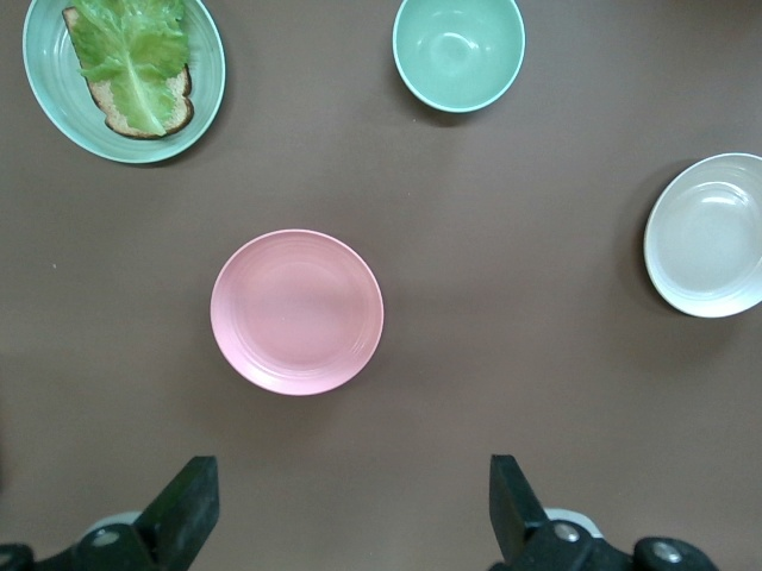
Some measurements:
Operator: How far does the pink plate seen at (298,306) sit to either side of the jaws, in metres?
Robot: Left: 0.094 metres
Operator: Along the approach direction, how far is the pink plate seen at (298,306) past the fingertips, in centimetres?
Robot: 39.2 centimetres
